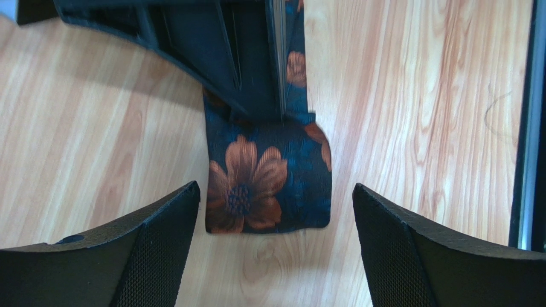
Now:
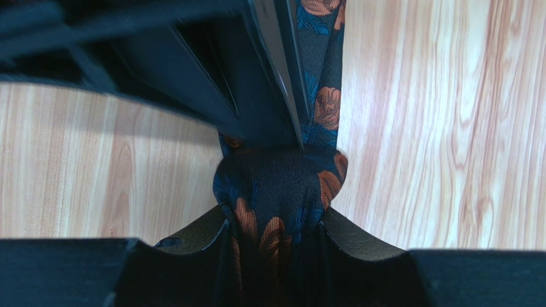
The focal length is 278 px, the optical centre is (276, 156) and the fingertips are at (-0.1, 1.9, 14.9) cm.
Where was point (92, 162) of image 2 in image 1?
[104, 123]
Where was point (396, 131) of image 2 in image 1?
[371, 129]
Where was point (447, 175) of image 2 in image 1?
[410, 169]
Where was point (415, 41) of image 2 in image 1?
[389, 62]
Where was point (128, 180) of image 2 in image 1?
[135, 143]
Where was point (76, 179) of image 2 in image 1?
[85, 137]
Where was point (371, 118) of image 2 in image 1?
[352, 116]
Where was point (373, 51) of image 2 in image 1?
[357, 65]
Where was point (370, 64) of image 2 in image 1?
[354, 74]
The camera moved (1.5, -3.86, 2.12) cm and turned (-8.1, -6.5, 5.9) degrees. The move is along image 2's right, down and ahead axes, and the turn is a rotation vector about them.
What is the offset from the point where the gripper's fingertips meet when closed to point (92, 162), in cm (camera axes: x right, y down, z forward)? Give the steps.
In image 1: (104, 123)
Lens distortion: small
With the camera's turn undone = (104, 123) rotated by (8.1, 6.5, -5.9) degrees = (137, 101)
Parallax in y = 101 - 162 = -61 px
Pixels from centre = 101 - 156 = -55 px
Depth = (focal length * move down - pixels from centre * move ahead) / parallax = (278 * (-3.86) - (-55) * 2.12) / (-61) = (-1073.08 - (-116.6)) / (-61) = -956.48 / (-61) = 15.7 cm
Right of the camera ≈ -10.6 cm
Down from the camera ≈ 0.4 cm
Offset = (right, down, depth) - fingertips = (-10.6, 0.4, 15.7) - (-0.1, 1.9, 14.9) = (-10.5, -1.5, 0.8) cm
Between the fingers? no
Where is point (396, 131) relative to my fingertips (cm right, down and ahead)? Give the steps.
In image 1: (371, 129)
Lens distortion: small
With the camera's turn undone = (371, 129) rotated by (8.1, 6.5, -5.9) degrees = (405, 74)
Parallax in y = 74 - 131 = -57 px
Pixels from centre = 74 - 156 = -82 px
Depth = (focal length * move down - pixels from centre * move ahead) / parallax = (278 * (-3.86) - (-82) * 2.12) / (-57) = (-1073.08 - (-173.84)) / (-57) = -899.24 / (-57) = 15.8 cm
Right of the camera = (x - centre x) * depth / focal length = (396 - 276) * 15.8 / 278 = 6.8 cm
Down from the camera = (y - centre y) * depth / focal length = (131 - 156) * 15.8 / 278 = -1.4 cm
Offset = (right, down, depth) - fingertips = (6.8, -1.4, 15.8) - (-0.1, 1.9, 14.9) = (6.9, -3.3, 0.9) cm
Between the fingers? no
